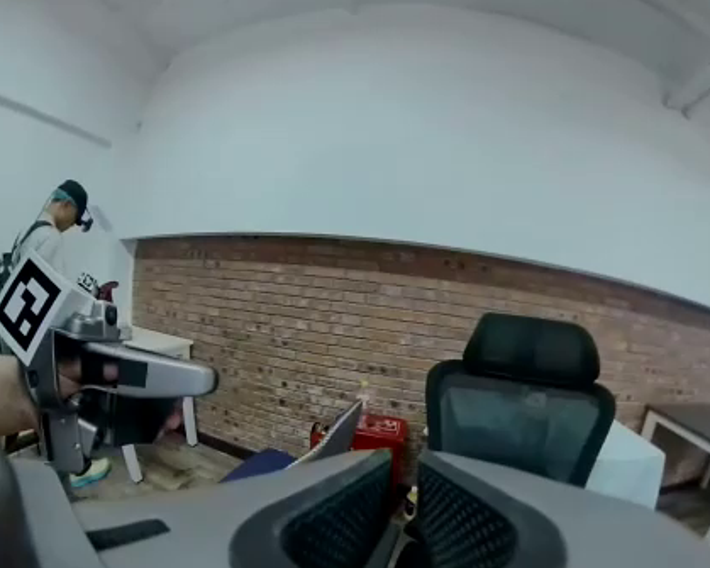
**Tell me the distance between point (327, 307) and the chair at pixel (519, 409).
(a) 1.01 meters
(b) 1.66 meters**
(a) 1.01 meters

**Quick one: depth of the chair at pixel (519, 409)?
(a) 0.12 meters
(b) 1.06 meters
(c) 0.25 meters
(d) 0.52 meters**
(d) 0.52 meters

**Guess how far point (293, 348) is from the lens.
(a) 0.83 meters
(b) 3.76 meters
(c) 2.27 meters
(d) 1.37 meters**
(d) 1.37 meters

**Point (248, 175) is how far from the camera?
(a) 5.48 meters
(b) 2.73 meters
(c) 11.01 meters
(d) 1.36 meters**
(d) 1.36 meters

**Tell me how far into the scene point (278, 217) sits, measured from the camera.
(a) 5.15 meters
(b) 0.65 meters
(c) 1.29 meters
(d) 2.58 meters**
(c) 1.29 meters

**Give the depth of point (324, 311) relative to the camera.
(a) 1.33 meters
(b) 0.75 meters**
(a) 1.33 meters

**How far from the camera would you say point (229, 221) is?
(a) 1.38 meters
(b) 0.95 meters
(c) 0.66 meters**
(a) 1.38 meters

